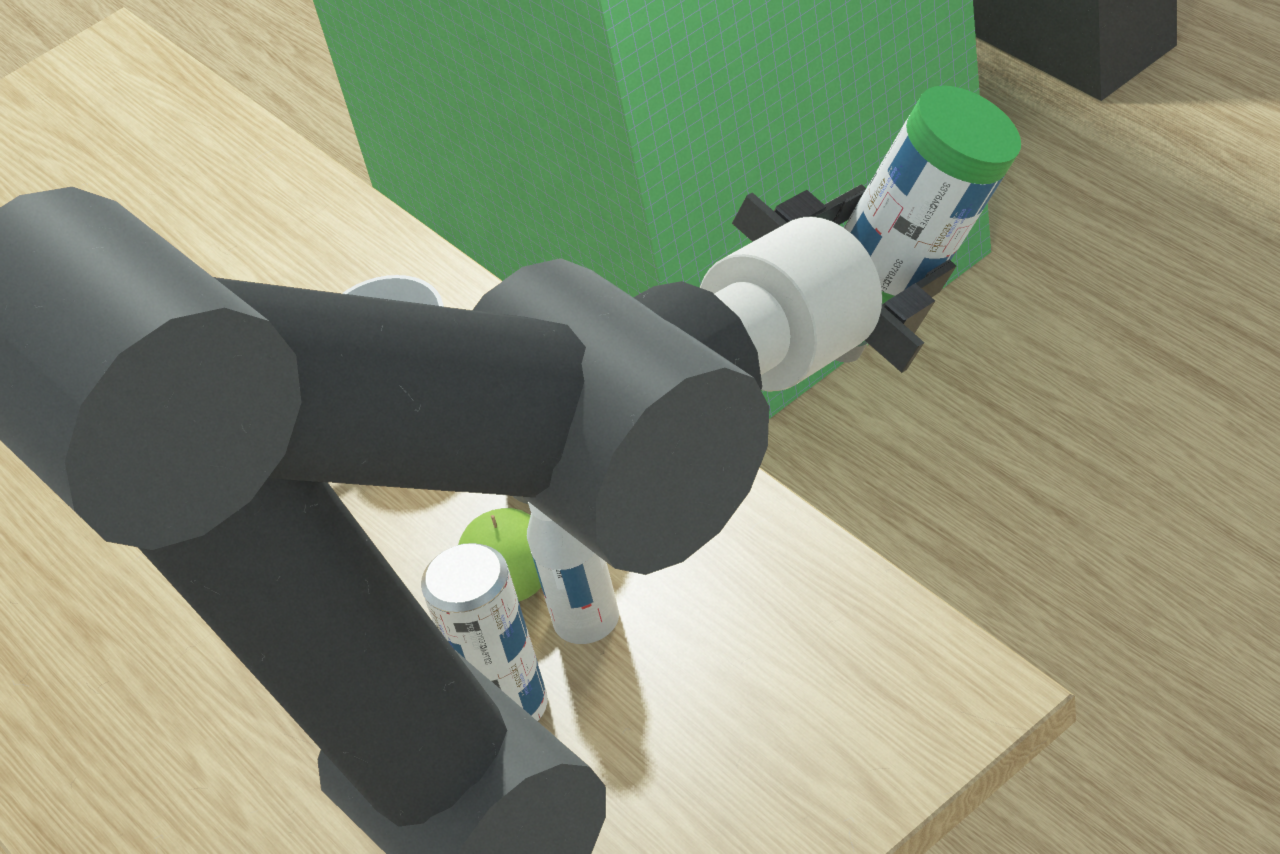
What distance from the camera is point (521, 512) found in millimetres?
1528

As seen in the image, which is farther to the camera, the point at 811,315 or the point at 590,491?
the point at 811,315

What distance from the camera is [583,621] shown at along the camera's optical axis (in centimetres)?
149.2

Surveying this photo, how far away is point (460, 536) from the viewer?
159.2 centimetres

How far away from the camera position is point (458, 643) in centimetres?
139.6

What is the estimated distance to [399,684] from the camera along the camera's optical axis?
107.4cm

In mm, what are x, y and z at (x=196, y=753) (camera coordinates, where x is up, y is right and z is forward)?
(-210, -285, 1498)

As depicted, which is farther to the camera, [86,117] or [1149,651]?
[1149,651]

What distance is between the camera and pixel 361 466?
964 millimetres

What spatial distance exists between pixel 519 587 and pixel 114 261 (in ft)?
2.153

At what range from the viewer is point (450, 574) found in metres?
1.388

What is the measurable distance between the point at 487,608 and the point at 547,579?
0.099m

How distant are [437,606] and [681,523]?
36.4 cm

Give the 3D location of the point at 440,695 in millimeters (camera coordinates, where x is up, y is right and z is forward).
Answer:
(-127, -95, 1105)

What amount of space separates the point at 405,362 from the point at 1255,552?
1.689 meters

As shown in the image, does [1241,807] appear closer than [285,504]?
No

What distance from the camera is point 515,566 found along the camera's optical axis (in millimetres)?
1503
